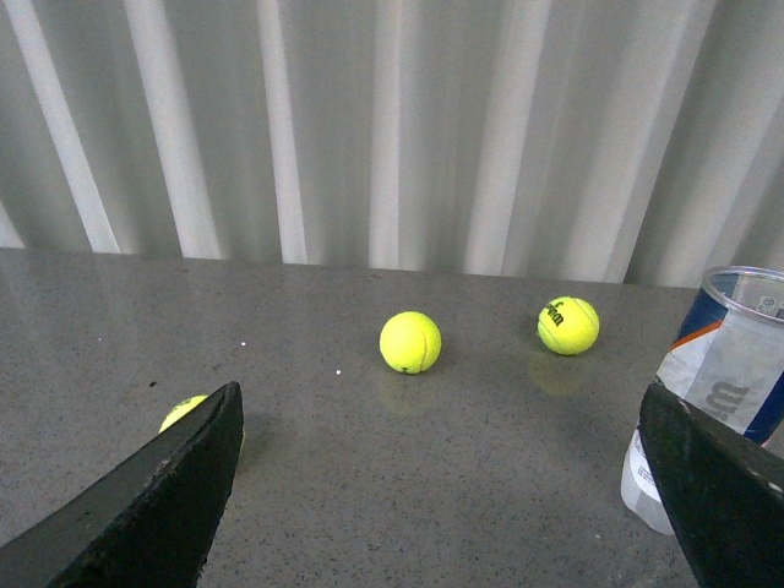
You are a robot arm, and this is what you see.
how far is the tennis ball located at column 409, row 342 away from the gripper tips
(Unit: millimetres) A rough figure will do. Digits only.
404

